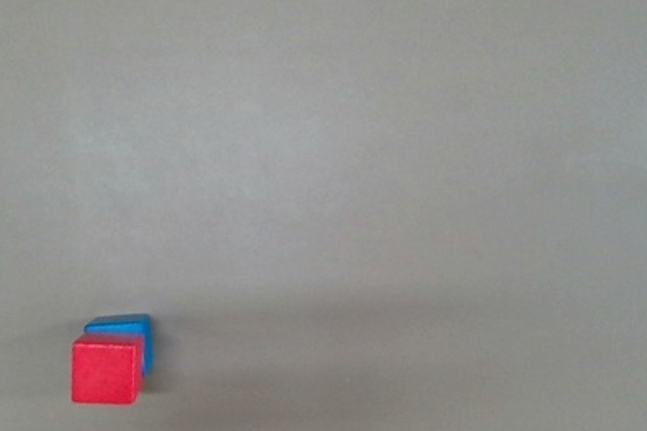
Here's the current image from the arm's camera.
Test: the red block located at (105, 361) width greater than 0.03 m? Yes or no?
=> yes
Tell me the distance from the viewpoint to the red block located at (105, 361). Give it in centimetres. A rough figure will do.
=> About 49 cm from the camera.
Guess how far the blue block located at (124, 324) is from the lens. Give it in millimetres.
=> Maybe 541 mm.
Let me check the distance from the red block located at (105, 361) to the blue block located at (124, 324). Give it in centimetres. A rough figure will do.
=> Straight line: 6 cm.
